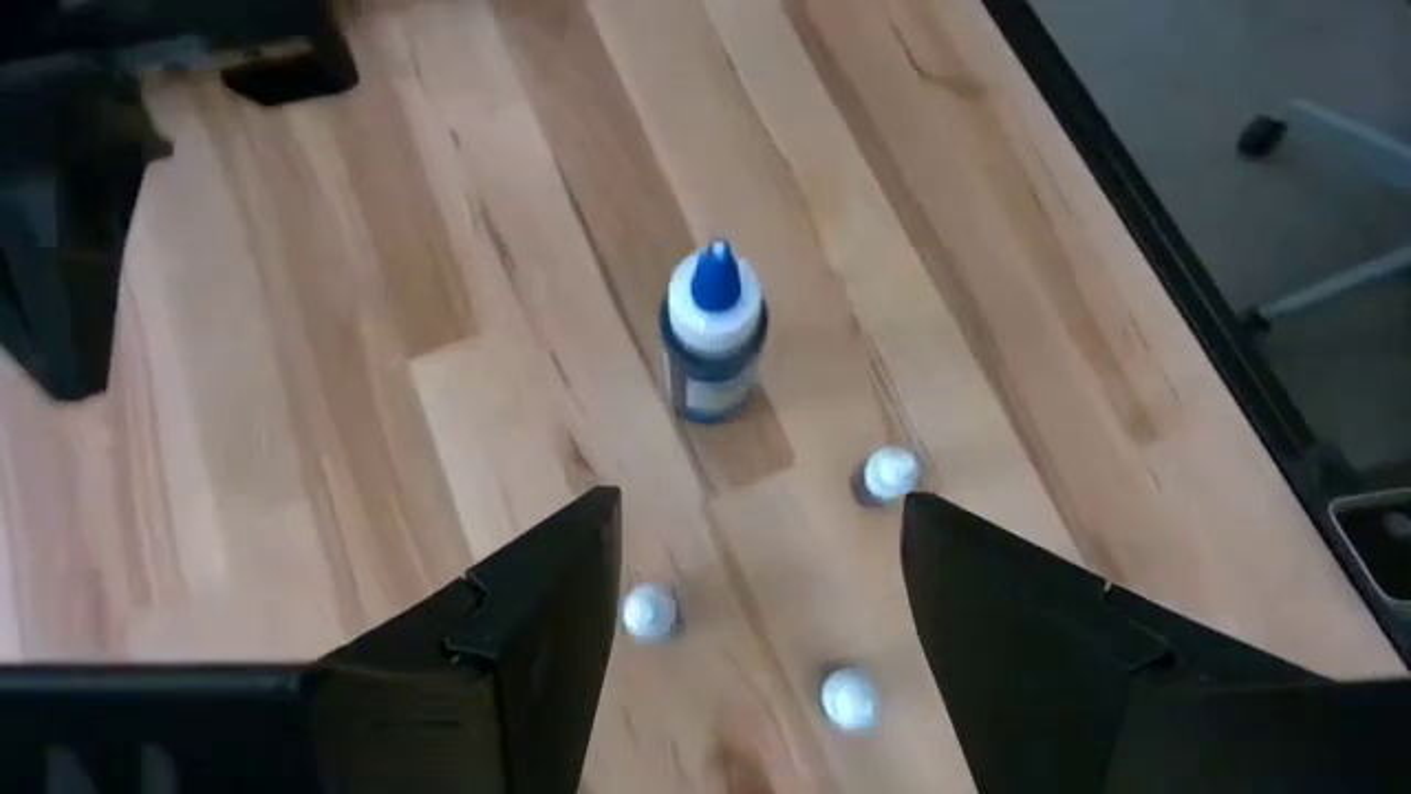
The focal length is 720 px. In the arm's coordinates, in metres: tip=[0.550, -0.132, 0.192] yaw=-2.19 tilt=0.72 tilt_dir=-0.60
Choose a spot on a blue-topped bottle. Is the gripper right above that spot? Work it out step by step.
Blue-topped bottle: at (715, 334)
Going straight down, the gripper lands at: (748, 619)
Offset right in the image ≈ -0.010 m
Offset up in the image ≈ 0.070 m
Image right, in the arm's axes = (cos(yaw), sin(yaw)) = (cos(-2.19), sin(-2.19)) = (-0.580, -0.814)
Image up, in the arm's axes = (-sin(yaw), cos(yaw)) = (0.814, -0.580)
Move = offset right × image right + offset up × image up = -0.010 × (-0.580, -0.814) + 0.070 × (0.814, -0.580) = (0.063, -0.032) m
Target = tip + move = (0.550, -0.132) + (0.063, -0.032) = (0.613, -0.164) m
Distance to move = √(0.063² + (-0.032)²) = 0.071 m
Lined up (within 0.02 m)? 0.071 ≥ 0.02, so no
